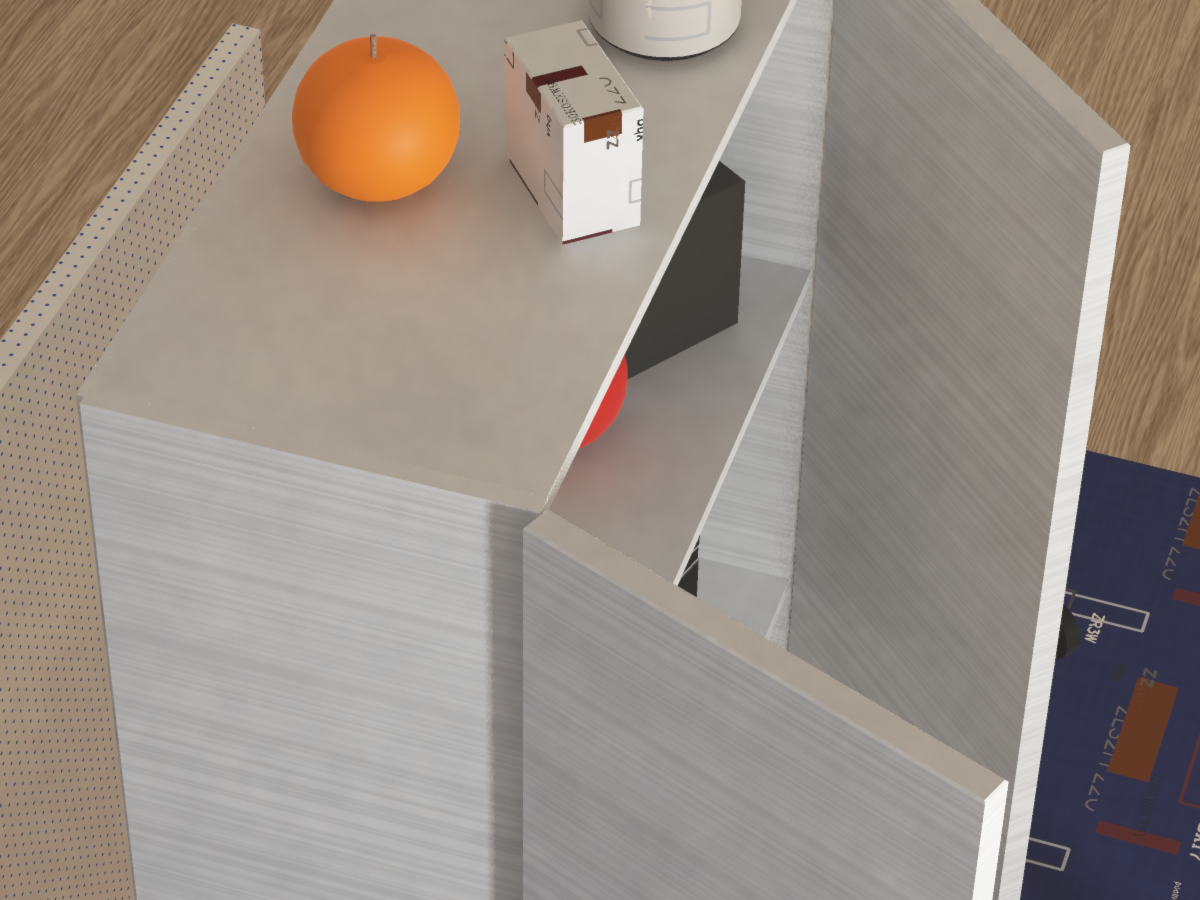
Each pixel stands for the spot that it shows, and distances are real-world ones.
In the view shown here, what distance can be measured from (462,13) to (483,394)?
0.815 ft

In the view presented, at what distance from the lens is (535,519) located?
1309 millimetres

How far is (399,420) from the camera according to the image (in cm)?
134.8

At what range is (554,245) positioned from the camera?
1.426 m

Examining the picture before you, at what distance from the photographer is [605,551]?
1297 mm

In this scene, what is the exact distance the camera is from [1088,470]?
229.5cm

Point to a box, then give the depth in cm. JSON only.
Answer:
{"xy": [573, 131], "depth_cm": 138.8}

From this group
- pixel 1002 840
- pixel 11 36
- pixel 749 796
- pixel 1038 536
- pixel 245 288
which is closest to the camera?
pixel 749 796

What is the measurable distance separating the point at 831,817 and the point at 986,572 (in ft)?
1.442

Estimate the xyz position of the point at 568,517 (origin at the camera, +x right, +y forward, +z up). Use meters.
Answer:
(-0.014, 1.621, -0.031)

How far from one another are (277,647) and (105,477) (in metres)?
0.099

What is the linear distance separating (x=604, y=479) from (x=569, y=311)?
25.4 cm

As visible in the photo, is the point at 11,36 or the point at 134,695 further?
the point at 11,36

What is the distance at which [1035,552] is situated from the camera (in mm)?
1644

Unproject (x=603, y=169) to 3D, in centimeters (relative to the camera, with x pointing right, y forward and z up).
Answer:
(0.1, 140.7, 11.2)

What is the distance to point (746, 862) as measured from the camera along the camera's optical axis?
1327 millimetres

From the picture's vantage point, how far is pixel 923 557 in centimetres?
175.2

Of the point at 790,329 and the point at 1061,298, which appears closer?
the point at 1061,298
